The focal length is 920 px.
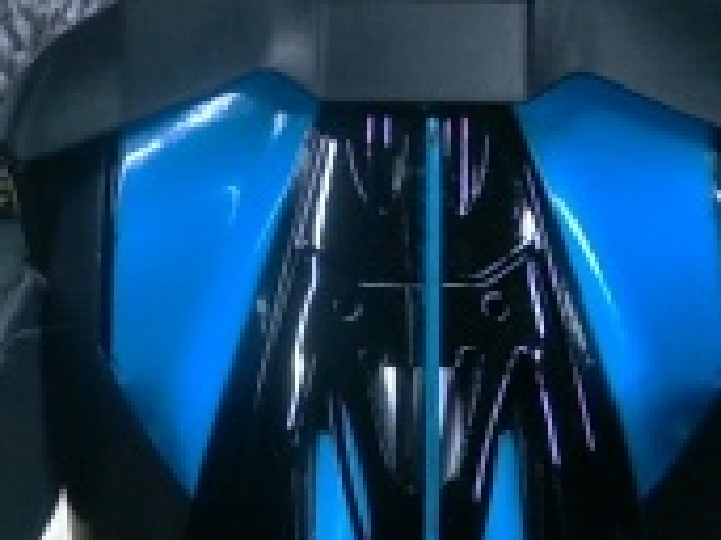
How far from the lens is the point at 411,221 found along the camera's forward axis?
0.07 meters

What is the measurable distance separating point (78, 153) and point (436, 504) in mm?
40

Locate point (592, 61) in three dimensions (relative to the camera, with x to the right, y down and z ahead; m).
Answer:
(0.018, -0.017, 0.072)

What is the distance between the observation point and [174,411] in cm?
7.5

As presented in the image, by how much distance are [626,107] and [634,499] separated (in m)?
0.03

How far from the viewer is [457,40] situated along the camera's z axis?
0.07 m

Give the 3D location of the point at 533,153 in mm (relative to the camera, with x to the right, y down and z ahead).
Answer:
(14, -9, 74)

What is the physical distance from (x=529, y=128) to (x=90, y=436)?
0.145 feet

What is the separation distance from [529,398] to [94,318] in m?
0.04

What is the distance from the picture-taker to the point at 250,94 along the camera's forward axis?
7.3 centimetres

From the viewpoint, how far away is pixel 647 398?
7.5 centimetres

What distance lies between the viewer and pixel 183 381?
2.93 inches

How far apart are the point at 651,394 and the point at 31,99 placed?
0.06 metres

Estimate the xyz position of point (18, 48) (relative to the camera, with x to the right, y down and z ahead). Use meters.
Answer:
(-0.038, -0.025, 0.098)

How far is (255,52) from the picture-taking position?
0.235 feet

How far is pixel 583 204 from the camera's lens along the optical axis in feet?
0.24

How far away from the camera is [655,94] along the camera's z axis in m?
0.07

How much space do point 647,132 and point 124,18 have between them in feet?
0.14
